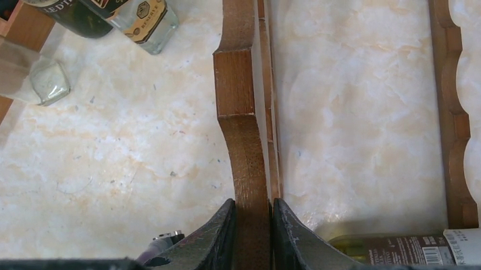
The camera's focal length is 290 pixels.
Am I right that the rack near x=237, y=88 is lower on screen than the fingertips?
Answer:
nope
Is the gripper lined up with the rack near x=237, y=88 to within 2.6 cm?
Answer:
nope
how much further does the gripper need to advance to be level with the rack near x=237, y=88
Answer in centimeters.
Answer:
1.3 cm
